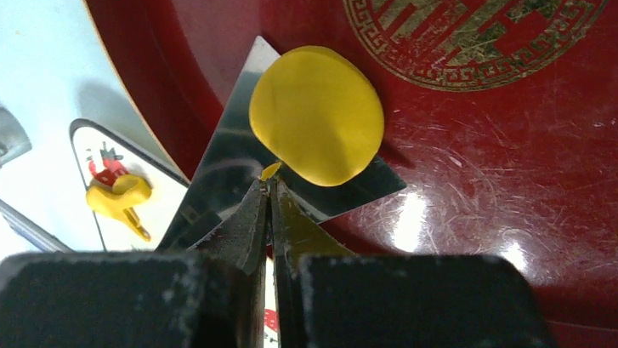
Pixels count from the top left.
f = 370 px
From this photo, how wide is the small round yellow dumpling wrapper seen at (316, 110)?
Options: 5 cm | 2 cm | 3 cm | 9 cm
5 cm
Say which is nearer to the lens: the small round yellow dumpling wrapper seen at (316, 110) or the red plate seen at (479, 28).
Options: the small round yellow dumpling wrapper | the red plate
the red plate
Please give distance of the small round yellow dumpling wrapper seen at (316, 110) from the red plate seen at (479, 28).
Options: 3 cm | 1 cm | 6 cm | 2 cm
6 cm
